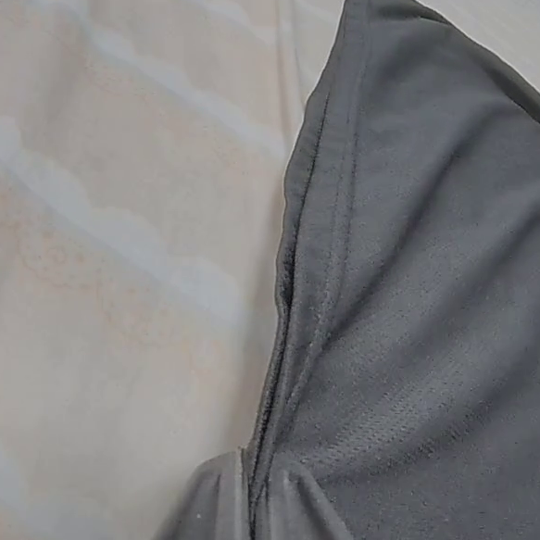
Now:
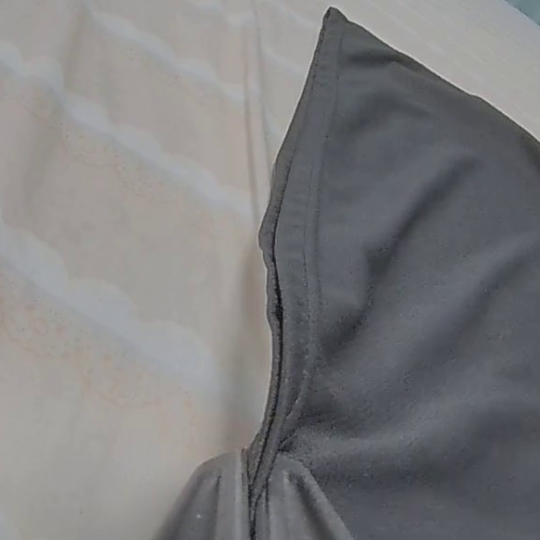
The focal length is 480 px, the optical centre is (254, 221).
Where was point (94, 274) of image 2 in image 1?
[118, 203]
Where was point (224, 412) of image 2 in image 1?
[255, 355]
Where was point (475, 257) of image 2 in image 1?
[512, 214]
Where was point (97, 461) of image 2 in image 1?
[116, 402]
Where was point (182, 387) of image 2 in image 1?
[211, 326]
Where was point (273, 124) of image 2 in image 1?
[306, 68]
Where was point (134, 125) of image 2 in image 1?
[162, 58]
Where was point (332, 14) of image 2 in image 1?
out of view
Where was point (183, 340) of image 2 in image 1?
[213, 276]
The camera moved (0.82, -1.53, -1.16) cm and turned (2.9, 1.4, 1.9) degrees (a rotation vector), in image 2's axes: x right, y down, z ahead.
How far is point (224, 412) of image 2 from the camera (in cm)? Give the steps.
Same point in image 1: (255, 355)
Lens distortion: too large to triangulate
Estimated depth ~ 14.9 cm
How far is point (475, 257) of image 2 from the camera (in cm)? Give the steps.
Same point in image 1: (512, 214)
Lens distortion: too large to triangulate
Estimated depth ~ 23.4 cm
